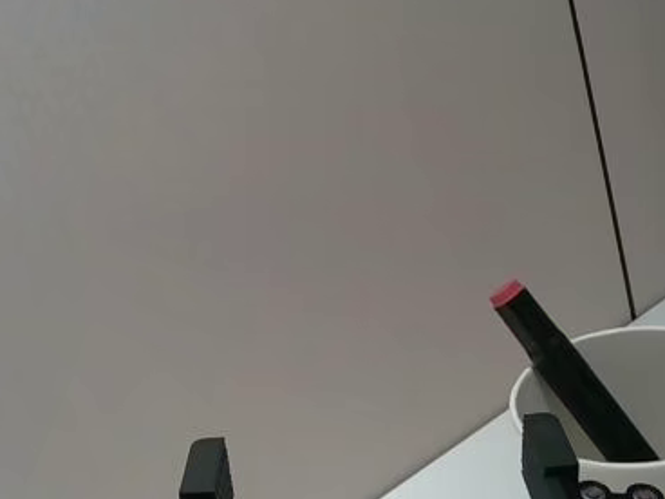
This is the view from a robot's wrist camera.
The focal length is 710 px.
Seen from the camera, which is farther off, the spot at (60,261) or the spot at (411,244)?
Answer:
spot at (411,244)
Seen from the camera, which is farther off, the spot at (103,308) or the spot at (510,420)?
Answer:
spot at (510,420)
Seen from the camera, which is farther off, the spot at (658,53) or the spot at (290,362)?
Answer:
spot at (658,53)
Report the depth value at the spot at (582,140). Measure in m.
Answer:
0.451
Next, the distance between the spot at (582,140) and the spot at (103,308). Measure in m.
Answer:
0.309
